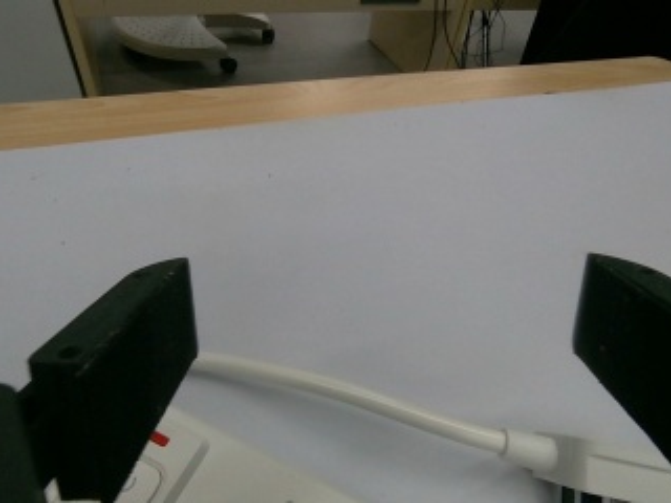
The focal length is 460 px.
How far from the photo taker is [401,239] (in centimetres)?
25.4

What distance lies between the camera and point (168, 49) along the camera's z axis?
60.50 inches

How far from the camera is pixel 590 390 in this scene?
0.20 metres

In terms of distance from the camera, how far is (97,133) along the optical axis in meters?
0.32

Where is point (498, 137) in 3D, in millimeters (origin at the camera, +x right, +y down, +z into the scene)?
(125, -88, 347)

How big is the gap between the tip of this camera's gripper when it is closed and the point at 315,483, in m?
0.07

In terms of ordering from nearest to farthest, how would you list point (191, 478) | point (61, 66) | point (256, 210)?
point (191, 478) < point (256, 210) < point (61, 66)

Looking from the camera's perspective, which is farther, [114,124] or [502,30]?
[502,30]

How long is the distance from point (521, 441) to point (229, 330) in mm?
123

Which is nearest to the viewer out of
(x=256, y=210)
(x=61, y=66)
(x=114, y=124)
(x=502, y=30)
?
(x=256, y=210)

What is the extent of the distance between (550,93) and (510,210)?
0.24 metres

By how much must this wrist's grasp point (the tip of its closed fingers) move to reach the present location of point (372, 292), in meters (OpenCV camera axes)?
(0.008, 0.013, 0.112)

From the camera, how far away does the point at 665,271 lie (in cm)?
26.1

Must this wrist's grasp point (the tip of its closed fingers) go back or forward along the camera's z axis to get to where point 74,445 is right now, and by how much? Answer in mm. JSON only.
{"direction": "back", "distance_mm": 50}

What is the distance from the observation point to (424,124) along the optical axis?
13.63 inches

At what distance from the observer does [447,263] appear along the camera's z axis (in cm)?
24.6

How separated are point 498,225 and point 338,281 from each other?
111 millimetres

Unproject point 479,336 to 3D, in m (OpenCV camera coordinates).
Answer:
(0.068, 0.040, 0.214)

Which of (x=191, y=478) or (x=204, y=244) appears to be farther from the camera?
(x=204, y=244)

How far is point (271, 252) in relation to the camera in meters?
0.24

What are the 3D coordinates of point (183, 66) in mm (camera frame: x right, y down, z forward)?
(-548, -670, 1641)

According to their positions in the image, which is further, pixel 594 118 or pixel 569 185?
pixel 594 118

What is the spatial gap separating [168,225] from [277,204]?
61mm

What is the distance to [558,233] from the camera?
274 mm

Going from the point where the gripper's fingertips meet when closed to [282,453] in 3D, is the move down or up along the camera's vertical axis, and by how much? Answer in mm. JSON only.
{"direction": "down", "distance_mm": 66}

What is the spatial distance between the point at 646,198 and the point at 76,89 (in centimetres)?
133.3

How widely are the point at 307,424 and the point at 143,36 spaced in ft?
5.57
